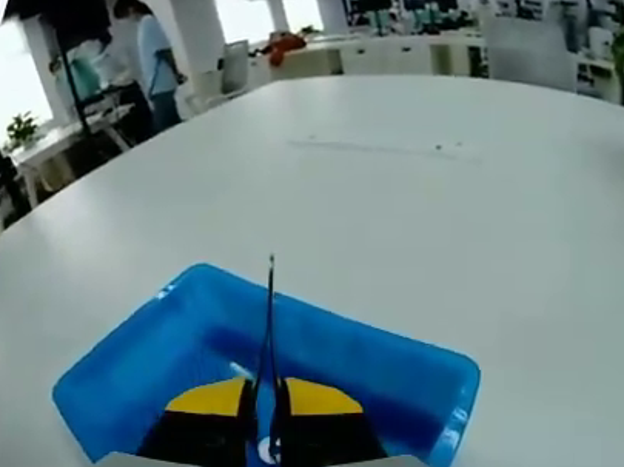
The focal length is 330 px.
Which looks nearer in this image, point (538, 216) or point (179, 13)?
point (538, 216)

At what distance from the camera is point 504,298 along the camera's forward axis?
7.70 inches

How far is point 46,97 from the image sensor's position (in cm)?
271.1

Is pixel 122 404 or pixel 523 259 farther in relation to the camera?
pixel 523 259

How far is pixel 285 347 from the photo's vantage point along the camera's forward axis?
0.560 ft

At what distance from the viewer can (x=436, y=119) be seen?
0.494 metres

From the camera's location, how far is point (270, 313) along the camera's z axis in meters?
0.158

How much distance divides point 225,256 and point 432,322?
0.589 feet

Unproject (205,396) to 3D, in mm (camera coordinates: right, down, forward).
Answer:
(-29, 47, 81)

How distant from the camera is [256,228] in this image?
310 millimetres

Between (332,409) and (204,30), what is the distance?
4.137m

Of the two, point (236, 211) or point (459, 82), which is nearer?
point (236, 211)

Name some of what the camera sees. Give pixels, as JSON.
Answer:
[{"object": "tweezers", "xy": [270, 321]}]

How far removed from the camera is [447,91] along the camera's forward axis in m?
0.652

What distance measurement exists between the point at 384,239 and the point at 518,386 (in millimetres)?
160

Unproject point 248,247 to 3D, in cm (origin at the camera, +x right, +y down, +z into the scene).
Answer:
(-5.6, 1.3, 28.6)

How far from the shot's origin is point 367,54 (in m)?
2.252

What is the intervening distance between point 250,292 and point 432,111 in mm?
512
